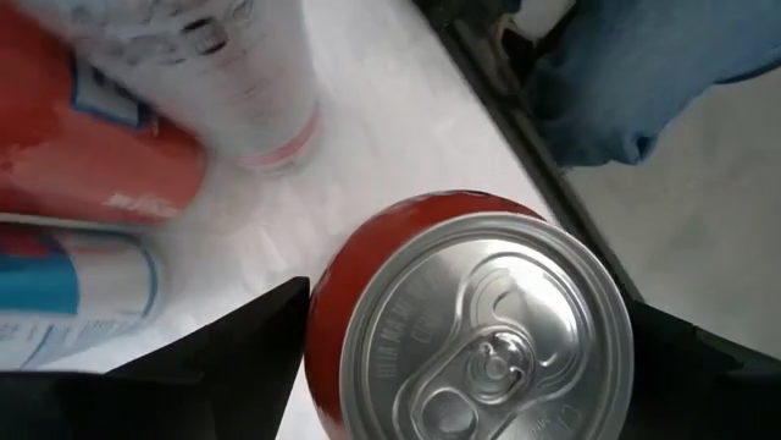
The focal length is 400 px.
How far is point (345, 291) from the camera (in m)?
0.08
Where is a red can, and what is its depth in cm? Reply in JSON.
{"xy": [469, 325], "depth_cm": 7.0}
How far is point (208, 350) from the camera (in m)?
0.07
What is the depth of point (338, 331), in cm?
7.4
